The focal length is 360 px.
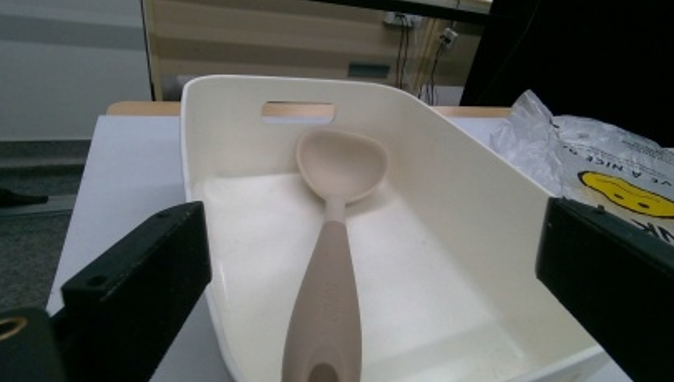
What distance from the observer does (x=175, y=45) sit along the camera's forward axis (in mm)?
1273

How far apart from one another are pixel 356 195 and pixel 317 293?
19.9 cm

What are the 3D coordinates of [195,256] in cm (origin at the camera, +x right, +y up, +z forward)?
(-3.5, -1.6, 8.8)

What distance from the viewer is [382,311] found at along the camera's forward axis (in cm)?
23.7

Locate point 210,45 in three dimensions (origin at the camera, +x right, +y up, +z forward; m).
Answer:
(-0.469, 0.536, 1.319)

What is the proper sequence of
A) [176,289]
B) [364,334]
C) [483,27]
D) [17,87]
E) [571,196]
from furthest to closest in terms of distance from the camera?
[483,27], [17,87], [571,196], [364,334], [176,289]

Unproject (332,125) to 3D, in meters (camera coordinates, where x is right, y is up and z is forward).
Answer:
(-0.004, 0.063, 0.345)

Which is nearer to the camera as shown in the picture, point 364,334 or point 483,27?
point 364,334

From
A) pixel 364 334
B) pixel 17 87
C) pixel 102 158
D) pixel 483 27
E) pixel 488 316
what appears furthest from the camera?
pixel 483 27

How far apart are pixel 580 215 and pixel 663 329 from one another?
27mm

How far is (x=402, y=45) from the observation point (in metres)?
1.603

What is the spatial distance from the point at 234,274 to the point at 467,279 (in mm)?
170

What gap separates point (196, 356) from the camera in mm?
193

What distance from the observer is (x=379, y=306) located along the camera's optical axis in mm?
240

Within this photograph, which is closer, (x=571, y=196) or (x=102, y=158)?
(x=102, y=158)

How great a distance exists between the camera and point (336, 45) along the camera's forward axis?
149.3cm

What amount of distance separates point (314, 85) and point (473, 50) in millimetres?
1697

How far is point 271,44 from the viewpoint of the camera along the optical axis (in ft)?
4.573

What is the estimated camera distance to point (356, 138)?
0.345 metres

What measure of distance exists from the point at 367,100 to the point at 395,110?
2.8cm

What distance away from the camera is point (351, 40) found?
1.502 meters

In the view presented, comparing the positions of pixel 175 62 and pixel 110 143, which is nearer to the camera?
pixel 110 143

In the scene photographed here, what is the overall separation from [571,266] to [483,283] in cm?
19.2
